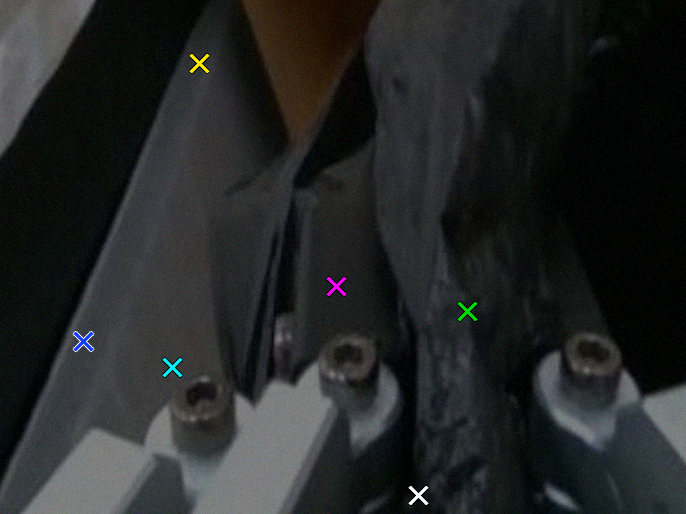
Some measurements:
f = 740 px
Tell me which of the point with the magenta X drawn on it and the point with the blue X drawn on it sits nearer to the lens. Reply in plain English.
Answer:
Looking at the point with the magenta X drawn on it and the point with the blue X drawn on it, what sits nearer the lens is the point with the magenta X drawn on it.
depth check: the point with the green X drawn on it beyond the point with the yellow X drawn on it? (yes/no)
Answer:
no
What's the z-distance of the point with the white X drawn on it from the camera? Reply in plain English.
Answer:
The point with the white X drawn on it appears at a camera distance of 9.5 centimeters.
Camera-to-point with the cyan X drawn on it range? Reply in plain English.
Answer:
From the viewpoint of this photo, the point with the cyan X drawn on it is 62.9 centimeters away.
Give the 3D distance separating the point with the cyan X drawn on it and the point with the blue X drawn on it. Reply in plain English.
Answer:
The distance of the point with the cyan X drawn on it from the point with the blue X drawn on it is about 10.1 centimeters.
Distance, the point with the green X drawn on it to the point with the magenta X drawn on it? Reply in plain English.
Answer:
Going straight from the point with the green X drawn on it to the point with the magenta X drawn on it covers 2.4 centimeters.
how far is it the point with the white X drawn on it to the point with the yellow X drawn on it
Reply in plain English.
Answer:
distance from the point with the white X drawn on it to the point with the yellow X drawn on it is roughly 74.5 centimeters
